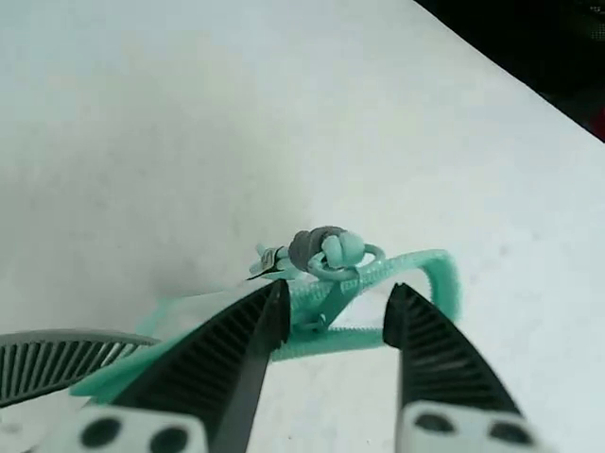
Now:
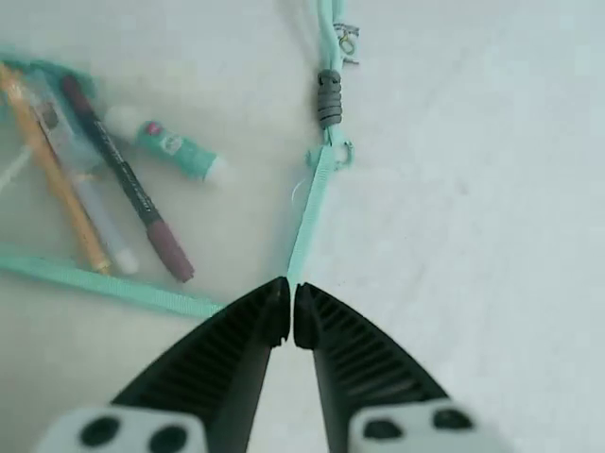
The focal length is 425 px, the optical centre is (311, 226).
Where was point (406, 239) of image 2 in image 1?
hidden
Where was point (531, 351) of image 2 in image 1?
out of view
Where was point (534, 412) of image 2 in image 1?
out of view
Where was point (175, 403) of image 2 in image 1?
on the gripper
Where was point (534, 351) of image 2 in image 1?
out of view
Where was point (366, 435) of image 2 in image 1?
on the gripper
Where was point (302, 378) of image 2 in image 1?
out of view
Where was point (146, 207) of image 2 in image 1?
hidden
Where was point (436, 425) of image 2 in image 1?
on the gripper
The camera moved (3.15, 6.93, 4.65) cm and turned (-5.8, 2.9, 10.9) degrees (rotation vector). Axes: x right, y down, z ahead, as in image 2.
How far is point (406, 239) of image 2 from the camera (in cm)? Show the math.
In image 1: hidden, so can't triangulate
Depth by eye ≈ 28.9 cm
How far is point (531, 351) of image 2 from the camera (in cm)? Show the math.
In image 1: out of view, so can't triangulate
Depth by eye ≈ 29.3 cm
